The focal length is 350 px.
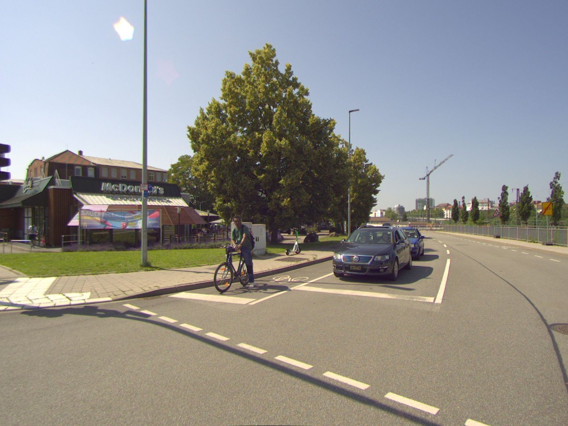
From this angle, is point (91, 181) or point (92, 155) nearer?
point (91, 181)

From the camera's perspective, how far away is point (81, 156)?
69.9 metres

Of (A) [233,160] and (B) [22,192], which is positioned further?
(B) [22,192]

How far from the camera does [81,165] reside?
68.9 metres

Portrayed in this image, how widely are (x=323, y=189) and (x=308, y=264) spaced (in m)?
9.67

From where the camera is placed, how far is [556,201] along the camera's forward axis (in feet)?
81.8

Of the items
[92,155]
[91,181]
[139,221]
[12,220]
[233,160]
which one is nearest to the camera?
[139,221]

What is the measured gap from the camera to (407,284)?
866cm

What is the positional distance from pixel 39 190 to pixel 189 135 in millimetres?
14601

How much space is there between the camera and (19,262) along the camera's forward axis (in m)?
10.4

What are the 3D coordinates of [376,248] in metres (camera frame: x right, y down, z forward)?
(2.45, 0.91, 9.42)

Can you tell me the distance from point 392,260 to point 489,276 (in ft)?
8.92

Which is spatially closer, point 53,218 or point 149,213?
point 149,213

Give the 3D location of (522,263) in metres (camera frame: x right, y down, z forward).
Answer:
(8.67, 1.77, 13.03)

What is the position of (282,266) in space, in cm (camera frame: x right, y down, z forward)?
(-6, 173, 1184)

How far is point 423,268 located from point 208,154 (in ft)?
42.9

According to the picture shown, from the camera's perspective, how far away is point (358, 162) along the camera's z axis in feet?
129

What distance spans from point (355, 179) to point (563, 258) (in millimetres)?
24284

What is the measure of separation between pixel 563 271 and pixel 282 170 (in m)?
13.7

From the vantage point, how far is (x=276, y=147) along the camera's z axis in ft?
62.6

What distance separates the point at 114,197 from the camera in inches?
1085

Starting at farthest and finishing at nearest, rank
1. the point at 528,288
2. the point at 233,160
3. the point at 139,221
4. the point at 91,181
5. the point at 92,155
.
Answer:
the point at 92,155
the point at 91,181
the point at 233,160
the point at 139,221
the point at 528,288

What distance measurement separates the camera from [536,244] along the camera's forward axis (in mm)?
22772
